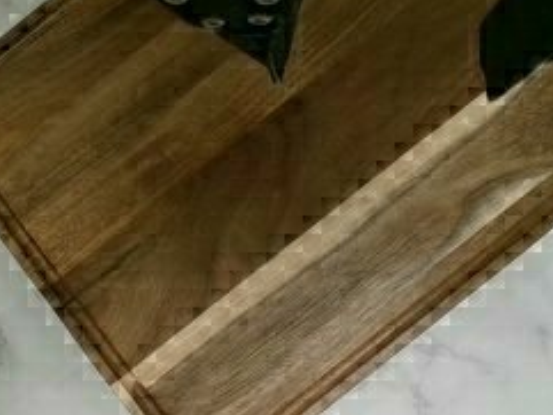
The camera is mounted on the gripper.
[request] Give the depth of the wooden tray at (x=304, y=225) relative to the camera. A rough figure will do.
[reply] I'd estimate 44 centimeters.
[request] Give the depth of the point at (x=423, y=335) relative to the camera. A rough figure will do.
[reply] I'd estimate 43 centimeters.
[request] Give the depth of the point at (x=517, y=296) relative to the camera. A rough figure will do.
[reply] I'd estimate 44 centimeters.
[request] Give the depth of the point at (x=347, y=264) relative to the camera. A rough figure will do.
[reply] I'd estimate 43 centimeters.
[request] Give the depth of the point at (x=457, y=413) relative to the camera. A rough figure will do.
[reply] I'd estimate 43 centimeters.
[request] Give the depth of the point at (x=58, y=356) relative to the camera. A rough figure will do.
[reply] I'd estimate 44 centimeters.
